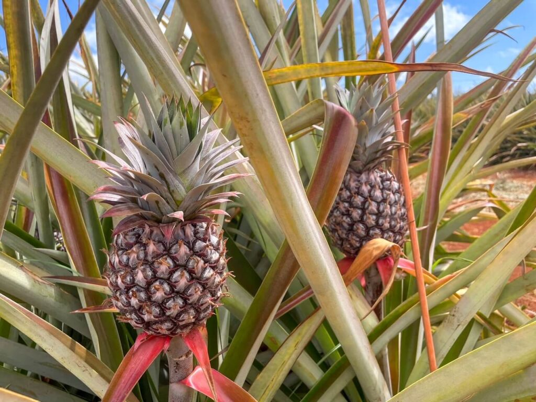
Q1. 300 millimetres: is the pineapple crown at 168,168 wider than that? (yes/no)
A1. no

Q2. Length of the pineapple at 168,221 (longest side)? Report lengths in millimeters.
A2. 237

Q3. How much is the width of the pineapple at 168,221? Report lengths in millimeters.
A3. 116

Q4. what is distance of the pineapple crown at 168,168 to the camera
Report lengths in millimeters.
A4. 568

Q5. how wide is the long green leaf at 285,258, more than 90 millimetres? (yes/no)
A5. no

